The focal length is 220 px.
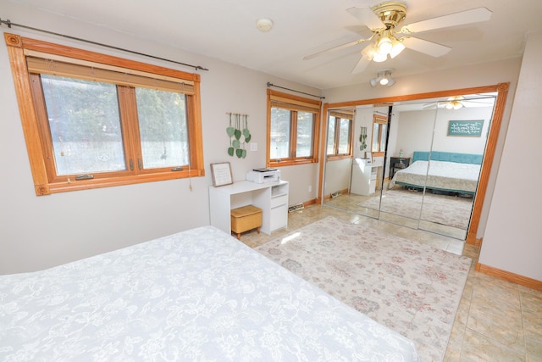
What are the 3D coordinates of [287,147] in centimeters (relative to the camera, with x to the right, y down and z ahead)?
(31, -61, 398)

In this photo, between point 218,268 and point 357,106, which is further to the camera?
point 357,106

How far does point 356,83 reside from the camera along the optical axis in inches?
148

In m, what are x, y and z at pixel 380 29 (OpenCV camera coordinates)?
(0.80, -1.11, 1.58)

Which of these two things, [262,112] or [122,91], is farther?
[262,112]

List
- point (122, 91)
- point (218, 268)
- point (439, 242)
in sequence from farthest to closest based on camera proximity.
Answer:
1. point (439, 242)
2. point (122, 91)
3. point (218, 268)

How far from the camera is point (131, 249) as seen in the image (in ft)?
4.82

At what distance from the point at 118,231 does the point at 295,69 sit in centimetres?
297

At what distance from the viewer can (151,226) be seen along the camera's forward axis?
2424 mm

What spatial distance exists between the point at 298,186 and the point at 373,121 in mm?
1758

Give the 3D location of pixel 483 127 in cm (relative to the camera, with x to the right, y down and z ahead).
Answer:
(273, -69, 277)

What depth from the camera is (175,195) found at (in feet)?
8.47

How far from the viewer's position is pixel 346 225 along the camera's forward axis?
3.45 m

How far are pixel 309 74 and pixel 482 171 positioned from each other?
104 inches

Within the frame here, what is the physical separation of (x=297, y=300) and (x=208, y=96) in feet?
8.12

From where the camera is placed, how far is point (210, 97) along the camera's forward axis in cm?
269

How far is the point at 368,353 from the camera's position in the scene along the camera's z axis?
77 cm

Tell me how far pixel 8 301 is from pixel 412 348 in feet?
5.83

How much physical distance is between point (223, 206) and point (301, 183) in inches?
79.2

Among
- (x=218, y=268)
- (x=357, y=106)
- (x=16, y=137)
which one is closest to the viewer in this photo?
(x=218, y=268)

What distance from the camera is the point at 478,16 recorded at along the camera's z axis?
1243 mm

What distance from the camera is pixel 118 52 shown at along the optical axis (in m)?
2.01

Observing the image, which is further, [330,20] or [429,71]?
[429,71]
